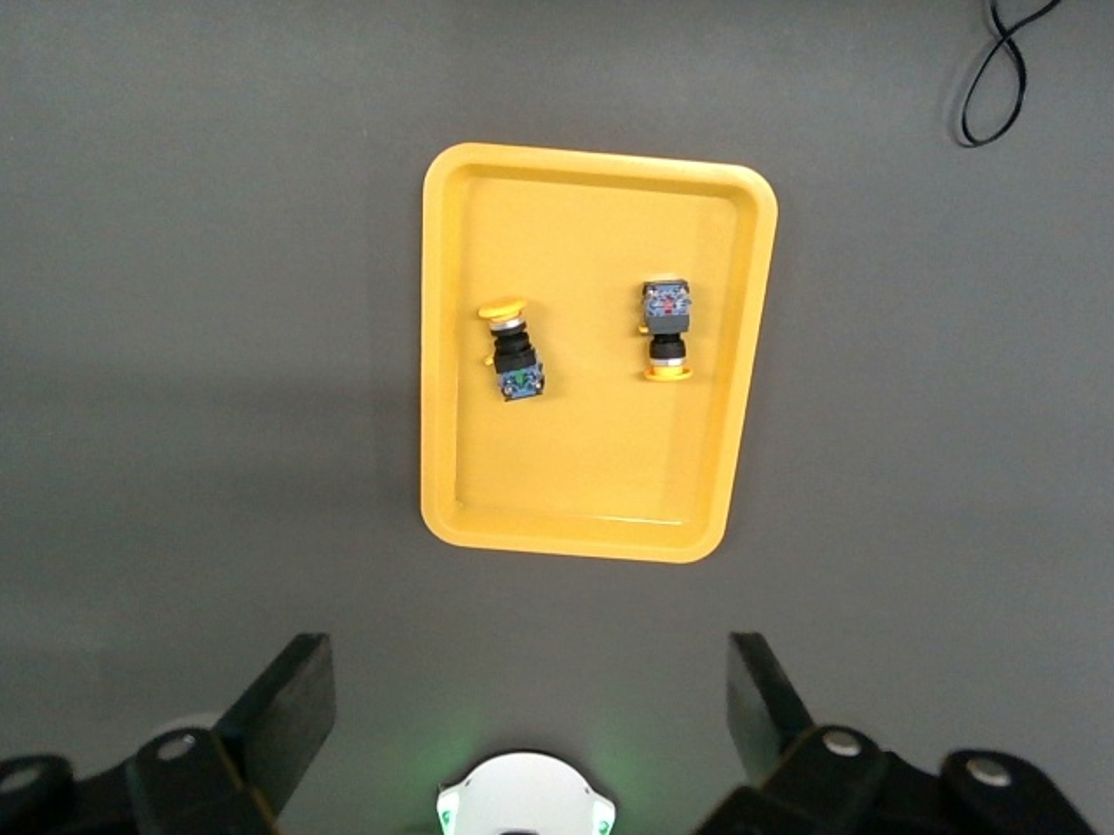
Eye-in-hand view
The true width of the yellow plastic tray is 260 millimetres.
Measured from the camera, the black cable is 481 millimetres away.
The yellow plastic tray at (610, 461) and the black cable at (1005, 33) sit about 435 millimetres from each other.
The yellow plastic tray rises 30 millimetres from the table.
